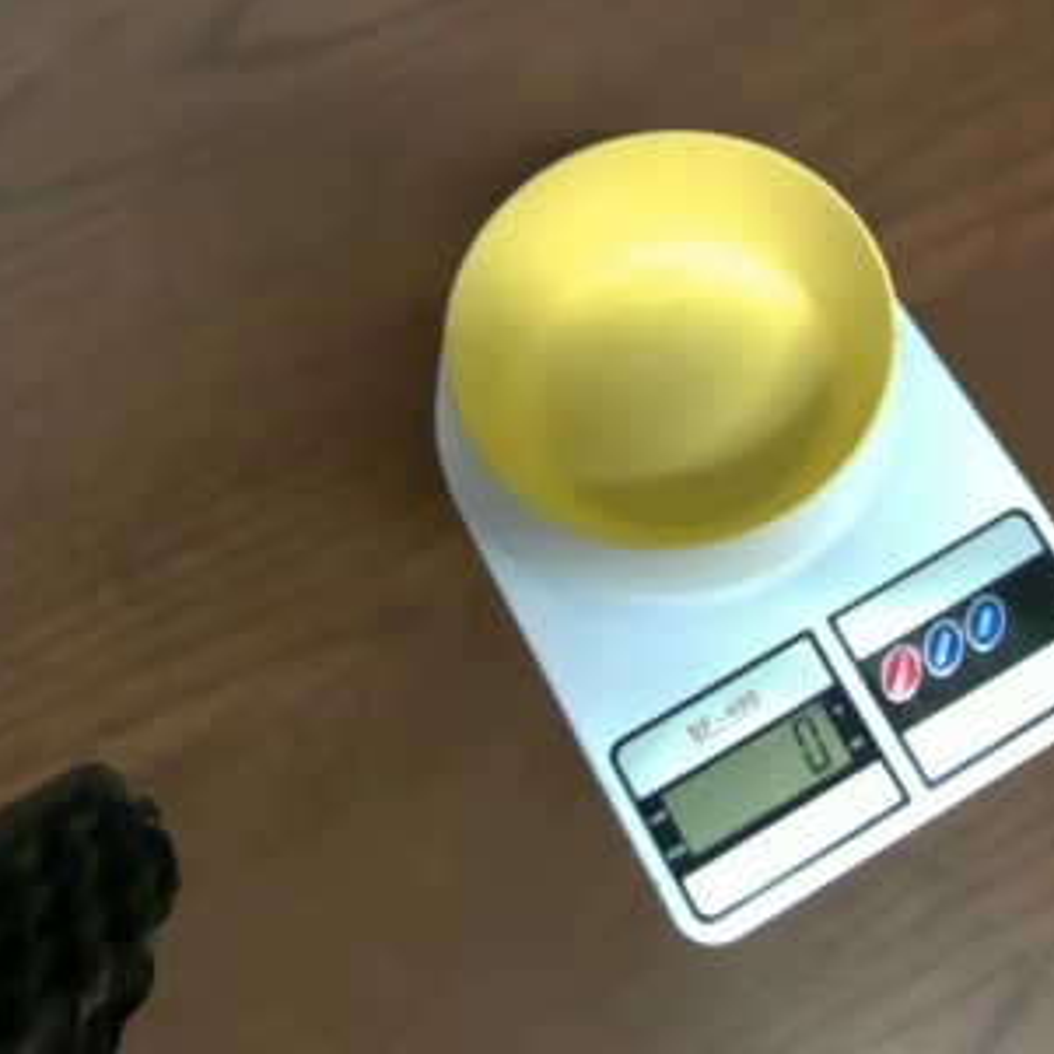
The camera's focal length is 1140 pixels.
> Determine whether the scale at (775,740) must move left or right to become horizontally centred in the image.
A) left B) right
A
> The bowl at (670,334) stays where it is. Does the scale at (775,740) need to move up or down in the image to get there?
A) down B) up
B
> Is the bowl at (670,334) narrower than 6.5 centimetres or not?
A) Yes B) No
B
